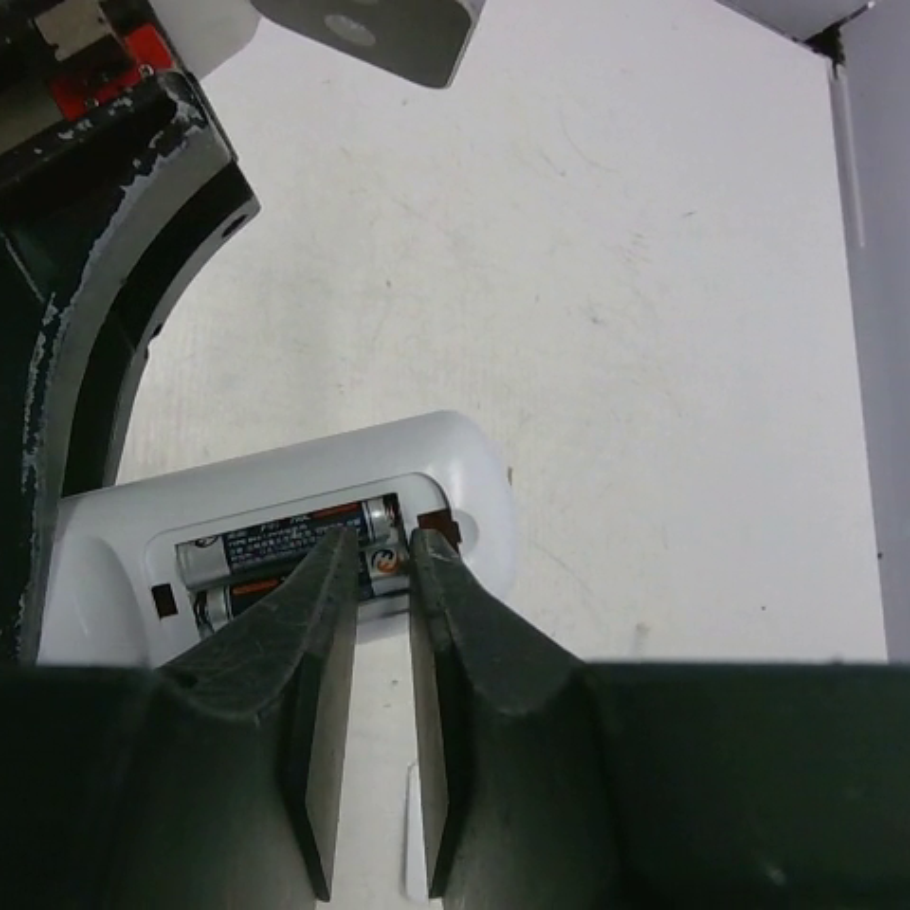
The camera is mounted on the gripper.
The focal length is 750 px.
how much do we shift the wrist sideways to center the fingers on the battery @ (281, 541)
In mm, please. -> left 19
